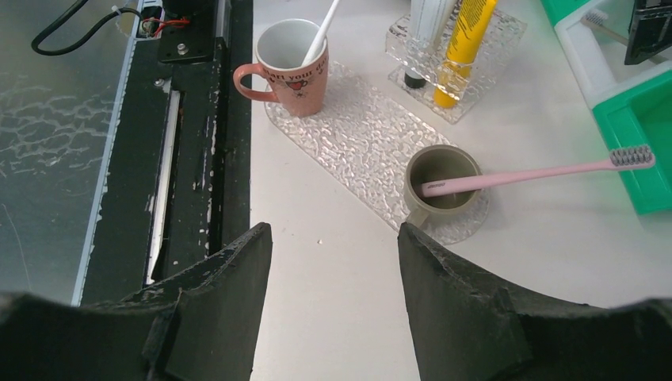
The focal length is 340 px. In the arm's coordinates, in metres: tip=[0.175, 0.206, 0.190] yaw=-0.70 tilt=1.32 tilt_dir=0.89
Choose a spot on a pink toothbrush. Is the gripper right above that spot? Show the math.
Pink toothbrush: at (635, 158)
Spot straight below the gripper: (350, 290)
Error right in the image ≈ 0.185 m
Error up in the image ≈ 0.059 m
Image right, in the arm's axes = (cos(yaw), sin(yaw)) = (cos(-0.70), sin(-0.70)) = (0.765, -0.644)
Image up, in the arm's axes = (-sin(yaw), cos(yaw)) = (0.644, 0.765)
Move = error right × image right + error up × image up = 0.185 × (0.765, -0.644) + 0.059 × (0.644, 0.765) = (0.180, -0.074) m
New position = tip + move = (0.175, 0.206) + (0.180, -0.074) = (0.355, 0.132) m
Distance to move = √(0.180² + (-0.074)²) = 0.195 m
Lined up (within 0.02 m)? 0.195 ≥ 0.02, so no
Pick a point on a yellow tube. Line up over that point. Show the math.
Yellow tube: at (475, 15)
Spot straight below the gripper: (350, 290)
Error right in the image ≈ 0.113 m
Error up in the image ≈ 0.203 m
Image right, in the arm's axes = (cos(yaw), sin(yaw)) = (cos(-0.70), sin(-0.70)) = (0.765, -0.644)
Image up, in the arm's axes = (-sin(yaw), cos(yaw)) = (0.644, 0.765)
Move = error right × image right + error up × image up = 0.113 × (0.765, -0.644) + 0.203 × (0.644, 0.765) = (0.217, 0.083) m
New position = tip + move = (0.175, 0.206) + (0.217, 0.083) = (0.392, 0.289) m
Distance to move = √(0.217² + 0.083²) = 0.232 m
Lined up already (within 0.02 m)? 0.232 ≥ 0.02, so no
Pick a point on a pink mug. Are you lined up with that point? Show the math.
Pink mug: at (297, 81)
Spot straight below the gripper: (350, 290)
Error right in the image ≈ -0.045 m
Error up in the image ≈ 0.182 m
Image right, in the arm's axes = (cos(yaw), sin(yaw)) = (cos(-0.70), sin(-0.70)) = (0.765, -0.644)
Image up, in the arm's axes = (-sin(yaw), cos(yaw)) = (0.644, 0.765)
Move = error right × image right + error up × image up = -0.045 × (0.765, -0.644) + 0.182 × (0.644, 0.765) = (0.083, 0.168) m
New position = tip + move = (0.175, 0.206) + (0.083, 0.168) = (0.258, 0.374) m
Distance to move = √(0.083² + 0.168²) = 0.187 m
Lined up (within 0.02 m)? 0.187 ≥ 0.02, so no
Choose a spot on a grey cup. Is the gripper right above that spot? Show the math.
Grey cup: at (440, 163)
Spot straight below the gripper: (350, 290)
Error right in the image ≈ 0.088 m
Error up in the image ≈ 0.110 m
Image right, in the arm's axes = (cos(yaw), sin(yaw)) = (cos(-0.70), sin(-0.70)) = (0.765, -0.644)
Image up, in the arm's axes = (-sin(yaw), cos(yaw)) = (0.644, 0.765)
Move = error right × image right + error up × image up = 0.088 × (0.765, -0.644) + 0.110 × (0.644, 0.765) = (0.138, 0.027) m
New position = tip + move = (0.175, 0.206) + (0.138, 0.027) = (0.313, 0.233) m
Distance to move = √(0.138² + 0.027²) = 0.141 m
Lined up (within 0.02 m)? 0.141 ≥ 0.02, so no
